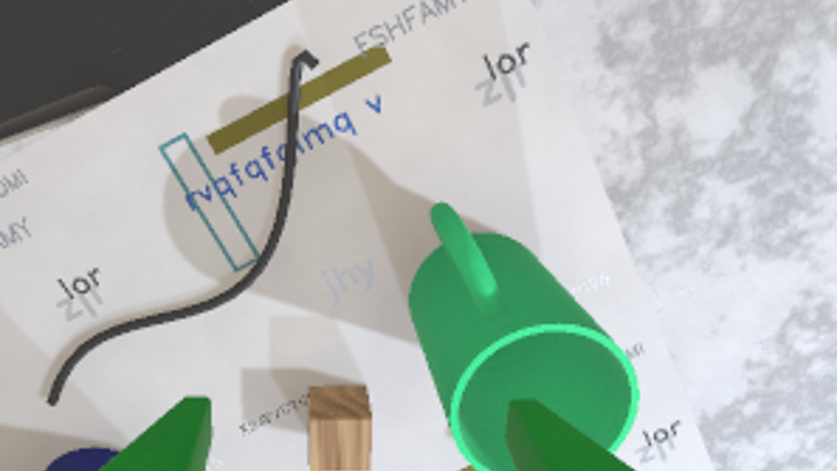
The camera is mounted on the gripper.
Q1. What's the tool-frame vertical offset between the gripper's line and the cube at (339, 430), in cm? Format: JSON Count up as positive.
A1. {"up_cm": -11.5}

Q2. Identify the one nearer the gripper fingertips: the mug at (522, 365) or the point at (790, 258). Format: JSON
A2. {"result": "mug at (522, 365)"}

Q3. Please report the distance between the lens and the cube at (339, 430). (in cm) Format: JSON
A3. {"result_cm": 31.9}

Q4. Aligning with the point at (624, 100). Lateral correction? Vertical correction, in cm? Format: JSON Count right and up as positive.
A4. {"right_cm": 13.3, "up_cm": 3.8}

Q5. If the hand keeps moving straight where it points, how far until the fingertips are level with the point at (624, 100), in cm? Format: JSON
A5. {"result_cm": 19.1}

